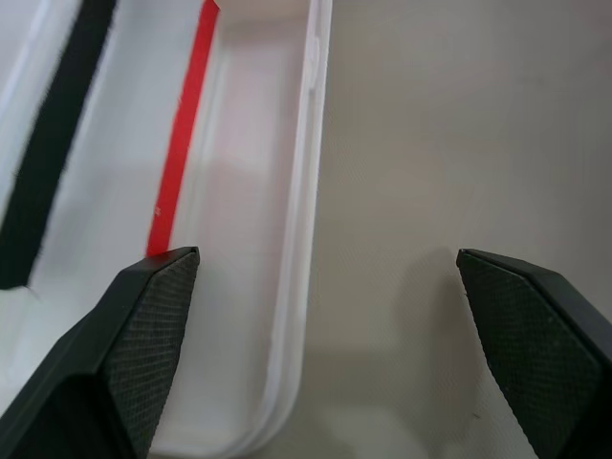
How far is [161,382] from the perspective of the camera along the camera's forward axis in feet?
0.243

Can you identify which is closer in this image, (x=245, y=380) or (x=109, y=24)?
(x=245, y=380)

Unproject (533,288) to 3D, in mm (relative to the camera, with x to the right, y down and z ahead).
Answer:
(43, 11, 70)

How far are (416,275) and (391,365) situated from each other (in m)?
0.026

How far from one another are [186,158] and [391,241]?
0.072 m

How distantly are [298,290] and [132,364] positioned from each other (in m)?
0.047

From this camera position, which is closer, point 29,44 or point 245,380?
point 245,380

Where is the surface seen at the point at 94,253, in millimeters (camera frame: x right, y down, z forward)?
(-63, 7, 111)

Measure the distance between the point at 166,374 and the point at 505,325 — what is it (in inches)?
2.82

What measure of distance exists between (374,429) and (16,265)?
0.109 m

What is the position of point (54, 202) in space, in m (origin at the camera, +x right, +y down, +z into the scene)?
(-0.079, -0.009, 0.117)

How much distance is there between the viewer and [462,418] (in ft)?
0.313

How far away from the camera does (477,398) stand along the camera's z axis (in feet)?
0.317

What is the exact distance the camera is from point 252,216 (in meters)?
0.114

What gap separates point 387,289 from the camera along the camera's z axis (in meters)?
0.108

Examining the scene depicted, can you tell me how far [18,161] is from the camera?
0.111m

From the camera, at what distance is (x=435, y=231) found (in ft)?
0.369

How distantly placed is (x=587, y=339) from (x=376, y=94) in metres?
0.092

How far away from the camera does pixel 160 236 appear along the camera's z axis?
0.109 metres

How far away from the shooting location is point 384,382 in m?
0.100

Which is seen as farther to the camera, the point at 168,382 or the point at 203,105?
the point at 203,105
